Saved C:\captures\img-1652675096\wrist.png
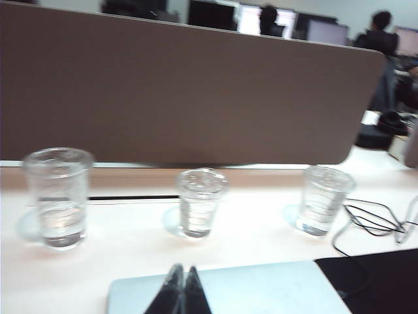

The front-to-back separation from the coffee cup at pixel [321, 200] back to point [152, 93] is 107 mm.
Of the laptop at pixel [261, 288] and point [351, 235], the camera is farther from point [351, 235].
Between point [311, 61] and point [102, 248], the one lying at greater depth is point [311, 61].
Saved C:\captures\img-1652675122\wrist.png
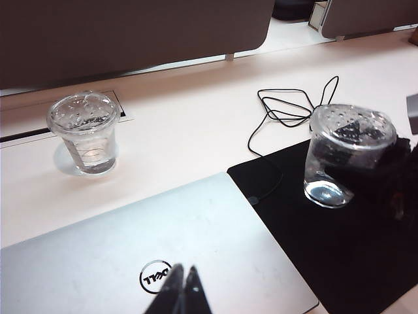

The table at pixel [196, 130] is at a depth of 583 mm.
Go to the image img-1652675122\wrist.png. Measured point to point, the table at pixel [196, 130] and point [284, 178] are 193 mm apart.
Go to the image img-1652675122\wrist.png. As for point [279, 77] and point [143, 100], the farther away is point [279, 77].
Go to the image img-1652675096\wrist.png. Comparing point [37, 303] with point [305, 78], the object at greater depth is point [305, 78].
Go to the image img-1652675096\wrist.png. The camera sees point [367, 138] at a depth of 1115 mm.
